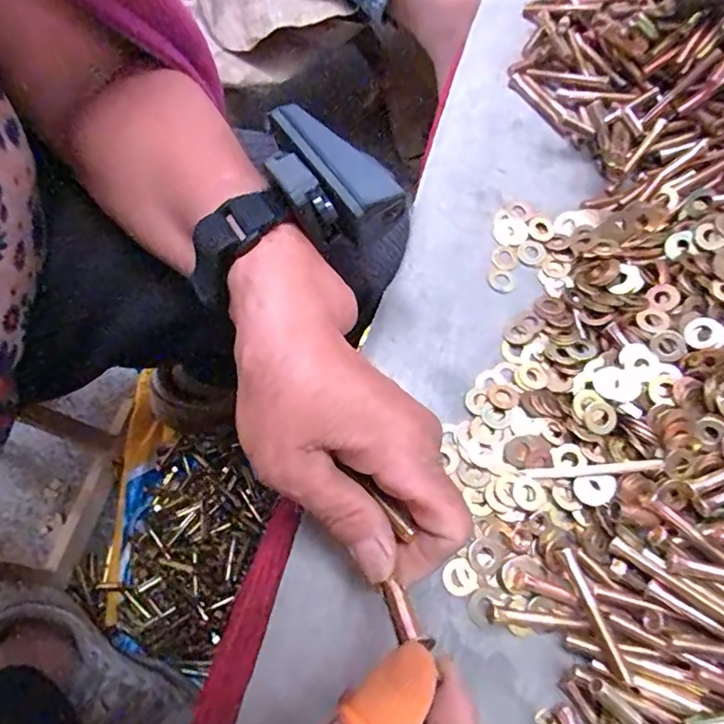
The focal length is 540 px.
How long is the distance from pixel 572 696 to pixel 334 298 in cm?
20.6

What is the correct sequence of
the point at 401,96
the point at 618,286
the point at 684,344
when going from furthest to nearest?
the point at 401,96
the point at 618,286
the point at 684,344

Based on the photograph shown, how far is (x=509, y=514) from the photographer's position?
0.266 meters

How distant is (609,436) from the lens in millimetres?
277

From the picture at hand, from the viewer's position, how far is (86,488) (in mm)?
662

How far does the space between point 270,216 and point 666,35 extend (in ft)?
0.975

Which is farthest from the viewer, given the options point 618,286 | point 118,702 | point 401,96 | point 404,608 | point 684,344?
point 401,96

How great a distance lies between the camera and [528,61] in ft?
1.252

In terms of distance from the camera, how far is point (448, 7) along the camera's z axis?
0.614 m

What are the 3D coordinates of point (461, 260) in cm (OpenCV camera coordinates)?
(6.0, -6.1, 32.5)

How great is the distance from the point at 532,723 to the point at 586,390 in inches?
6.21

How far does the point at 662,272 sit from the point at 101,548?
2.138 ft

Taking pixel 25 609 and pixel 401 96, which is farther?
pixel 401 96

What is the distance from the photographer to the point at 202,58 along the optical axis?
0.301 metres

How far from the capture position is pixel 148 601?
614 mm

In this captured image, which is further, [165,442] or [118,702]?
[165,442]

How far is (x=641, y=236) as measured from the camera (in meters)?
0.316

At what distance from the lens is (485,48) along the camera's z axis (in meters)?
0.392

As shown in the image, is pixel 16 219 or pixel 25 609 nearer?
pixel 16 219

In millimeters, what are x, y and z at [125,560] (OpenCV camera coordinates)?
(-278, 234, 633)

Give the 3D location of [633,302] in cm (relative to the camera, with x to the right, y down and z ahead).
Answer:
(15.2, -3.3, 30.0)

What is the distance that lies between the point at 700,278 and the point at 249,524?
533mm

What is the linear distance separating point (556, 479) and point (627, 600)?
6.1 centimetres
